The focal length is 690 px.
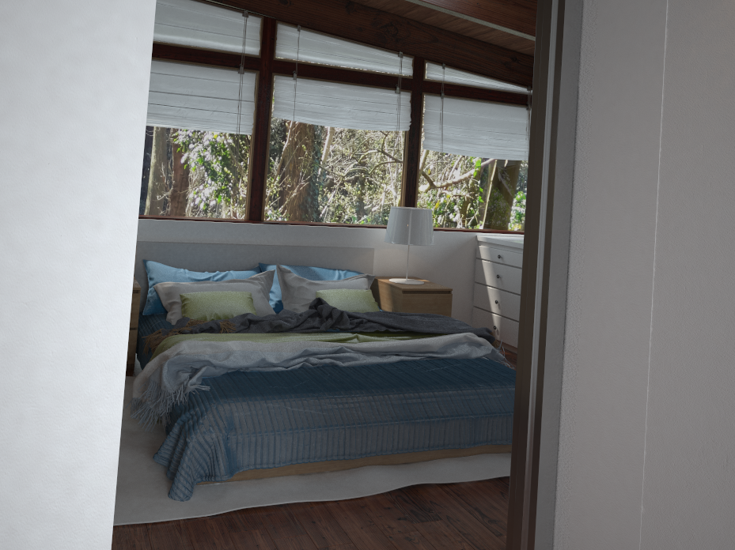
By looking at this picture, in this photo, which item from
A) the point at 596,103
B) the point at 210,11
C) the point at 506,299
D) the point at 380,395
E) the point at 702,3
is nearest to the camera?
the point at 702,3

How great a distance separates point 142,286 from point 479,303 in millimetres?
2816

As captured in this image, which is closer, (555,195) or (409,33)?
(555,195)

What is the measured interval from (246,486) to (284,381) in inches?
22.8

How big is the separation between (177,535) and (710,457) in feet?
6.38

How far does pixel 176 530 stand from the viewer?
2622 millimetres

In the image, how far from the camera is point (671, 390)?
127cm

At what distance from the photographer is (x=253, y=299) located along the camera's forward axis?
4.74m

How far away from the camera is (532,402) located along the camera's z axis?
5.07ft

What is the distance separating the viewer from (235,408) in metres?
3.06

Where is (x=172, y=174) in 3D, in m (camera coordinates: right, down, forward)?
(-1.48, -0.75, 5.14)

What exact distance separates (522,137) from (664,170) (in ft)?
17.3

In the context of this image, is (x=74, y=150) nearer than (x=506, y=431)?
Yes

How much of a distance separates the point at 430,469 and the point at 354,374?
1.99 feet

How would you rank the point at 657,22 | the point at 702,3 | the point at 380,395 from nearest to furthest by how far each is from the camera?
1. the point at 702,3
2. the point at 657,22
3. the point at 380,395

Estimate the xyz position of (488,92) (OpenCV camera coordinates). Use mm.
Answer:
(1111, -1654, 6150)

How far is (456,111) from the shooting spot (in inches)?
237

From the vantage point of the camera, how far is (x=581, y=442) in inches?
58.4

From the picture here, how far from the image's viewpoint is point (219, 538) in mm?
2594

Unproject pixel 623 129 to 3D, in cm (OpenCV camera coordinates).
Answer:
(50, -29, 134)

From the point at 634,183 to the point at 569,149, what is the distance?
18 centimetres

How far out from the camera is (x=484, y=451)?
3.50 meters

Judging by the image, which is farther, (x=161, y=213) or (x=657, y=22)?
(x=161, y=213)
